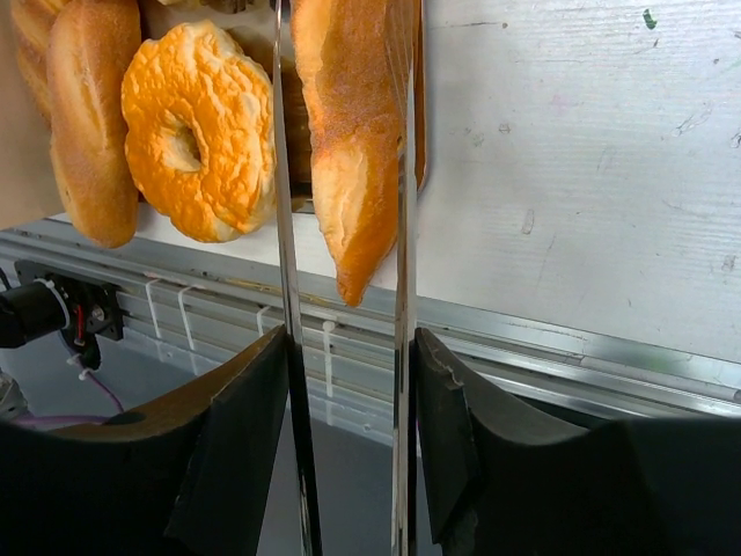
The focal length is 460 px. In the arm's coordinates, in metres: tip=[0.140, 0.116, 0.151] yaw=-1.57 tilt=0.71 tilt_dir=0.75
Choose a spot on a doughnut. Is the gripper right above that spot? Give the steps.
Doughnut: pixel (197, 99)
Spot straight below the gripper: (483, 234)
Gap right in the image ≈ -0.177 m
Gap up in the image ≈ 0.071 m
Image right, in the arm's axes = (cos(yaw), sin(yaw)) = (cos(-1.57), sin(-1.57)) = (0.001, -1.000)
Image up, in the arm's axes = (-sin(yaw), cos(yaw)) = (1.000, 0.001)
Move = gap right × image right + gap up × image up = -0.177 × (0.001, -1.000) + 0.071 × (1.000, 0.001) = (0.071, 0.177) m
Goal = tip + move = (0.140, 0.116) + (0.071, 0.177) = (0.211, 0.293) m
Length of the move = √(0.071² + 0.177²) = 0.191 m
Lined up (within 0.02 m)? 0.191 ≥ 0.02, so no
